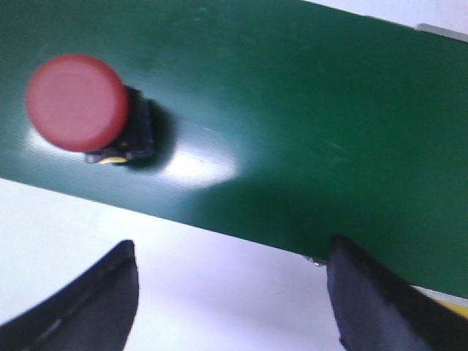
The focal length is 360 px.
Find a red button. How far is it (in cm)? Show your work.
Pixel: (77, 104)
Endpoints: (46, 61), (108, 143)
Span in pixels = √((108 − 46)² + (143 − 61)²) = 103 px
Real span ≈ 3.7 cm
Distance = focal length × real span ÷ span in pixels = 360 × 3.7 ÷ 103 = 12.9 cm
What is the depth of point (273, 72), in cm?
21.5
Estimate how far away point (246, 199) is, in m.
0.212
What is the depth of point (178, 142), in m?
0.212
